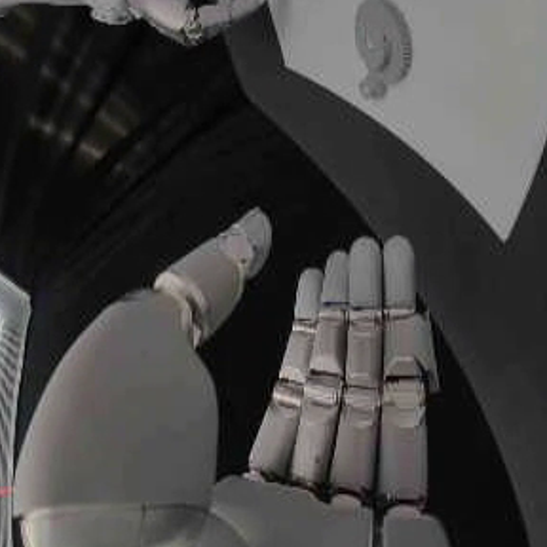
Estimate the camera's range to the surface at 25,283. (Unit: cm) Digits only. 131.7
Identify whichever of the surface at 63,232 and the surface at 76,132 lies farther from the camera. surface at 63,232
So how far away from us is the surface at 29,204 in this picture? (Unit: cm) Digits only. 115.3
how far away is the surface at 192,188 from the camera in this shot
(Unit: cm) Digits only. 122.5
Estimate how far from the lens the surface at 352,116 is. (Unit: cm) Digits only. 28.3
